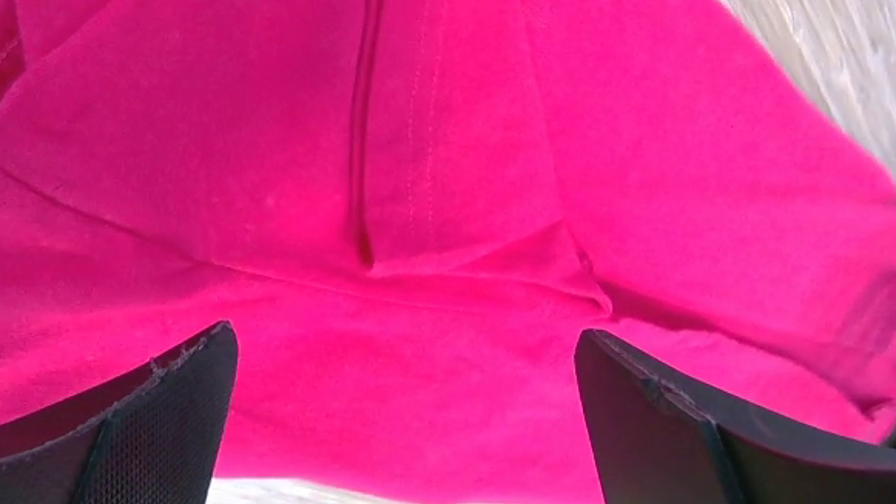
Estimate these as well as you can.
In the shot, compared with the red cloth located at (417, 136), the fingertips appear lower.
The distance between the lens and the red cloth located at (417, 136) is 18.4 cm.
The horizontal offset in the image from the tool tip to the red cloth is 0.2 cm right.
